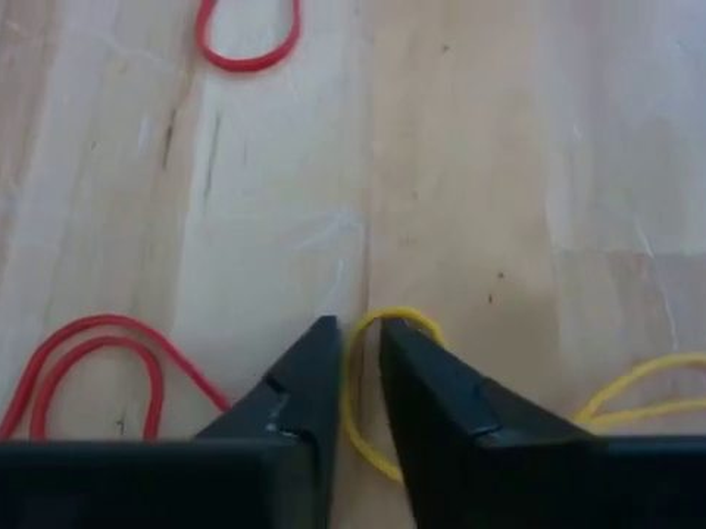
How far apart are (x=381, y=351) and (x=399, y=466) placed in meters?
0.023

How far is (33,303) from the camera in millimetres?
89

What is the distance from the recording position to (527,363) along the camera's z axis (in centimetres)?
9.2

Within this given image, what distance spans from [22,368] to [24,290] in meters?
0.015

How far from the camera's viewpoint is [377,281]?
9.4 centimetres

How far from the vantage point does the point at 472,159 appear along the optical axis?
0.101 m

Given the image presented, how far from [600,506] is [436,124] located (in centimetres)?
8.0

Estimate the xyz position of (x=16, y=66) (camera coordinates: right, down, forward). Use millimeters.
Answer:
(-75, -44, 101)

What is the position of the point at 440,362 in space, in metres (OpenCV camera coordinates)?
(0.014, 0.016, 0.081)

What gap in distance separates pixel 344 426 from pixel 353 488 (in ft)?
0.035

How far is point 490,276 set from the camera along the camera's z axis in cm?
9.5

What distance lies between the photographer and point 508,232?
9.8cm

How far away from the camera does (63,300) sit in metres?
0.090

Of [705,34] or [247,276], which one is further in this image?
[705,34]

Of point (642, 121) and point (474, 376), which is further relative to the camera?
point (642, 121)

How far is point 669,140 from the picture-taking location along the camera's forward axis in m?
0.106

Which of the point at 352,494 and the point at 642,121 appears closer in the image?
the point at 352,494

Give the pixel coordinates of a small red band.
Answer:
[247,36]
